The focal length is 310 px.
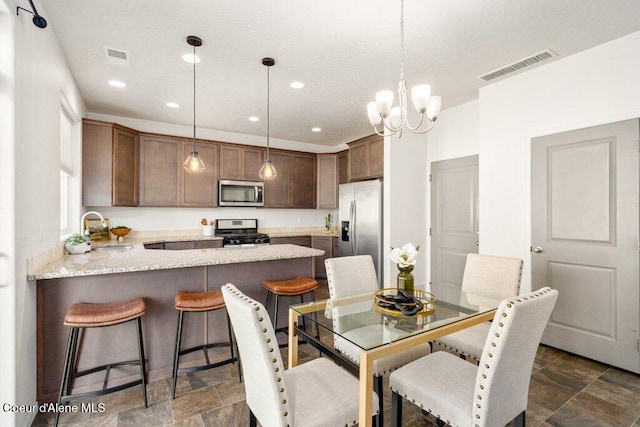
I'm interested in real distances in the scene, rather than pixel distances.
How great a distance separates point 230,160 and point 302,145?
1.63 meters

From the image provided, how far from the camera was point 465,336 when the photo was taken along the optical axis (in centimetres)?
201

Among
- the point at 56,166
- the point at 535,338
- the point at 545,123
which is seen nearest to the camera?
the point at 535,338

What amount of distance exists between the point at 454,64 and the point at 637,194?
5.95 feet

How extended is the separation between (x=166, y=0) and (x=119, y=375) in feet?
8.66

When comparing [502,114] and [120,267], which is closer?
[120,267]

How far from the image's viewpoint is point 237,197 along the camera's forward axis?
16.6 feet

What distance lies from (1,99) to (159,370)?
2015mm

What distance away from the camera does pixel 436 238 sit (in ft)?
13.8

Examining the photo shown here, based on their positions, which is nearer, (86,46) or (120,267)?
(120,267)

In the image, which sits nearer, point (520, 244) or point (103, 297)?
point (103, 297)

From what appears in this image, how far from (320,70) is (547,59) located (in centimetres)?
208

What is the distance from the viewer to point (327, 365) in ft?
5.18

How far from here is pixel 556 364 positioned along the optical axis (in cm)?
261

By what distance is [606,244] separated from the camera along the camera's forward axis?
2541mm

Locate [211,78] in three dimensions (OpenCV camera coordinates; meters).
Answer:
(-1.13, -1.41, 3.19)

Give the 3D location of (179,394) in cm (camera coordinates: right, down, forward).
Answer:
(-98, 127, 214)

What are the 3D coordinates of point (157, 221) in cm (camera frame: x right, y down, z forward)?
(-253, 12, 476)

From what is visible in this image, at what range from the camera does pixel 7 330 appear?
1.60 m

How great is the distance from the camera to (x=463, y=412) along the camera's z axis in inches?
50.0

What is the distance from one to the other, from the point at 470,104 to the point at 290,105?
2271 mm

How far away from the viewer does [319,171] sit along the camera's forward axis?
580 cm

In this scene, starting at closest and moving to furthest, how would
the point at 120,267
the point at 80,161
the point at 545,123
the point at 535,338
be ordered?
the point at 535,338, the point at 120,267, the point at 545,123, the point at 80,161
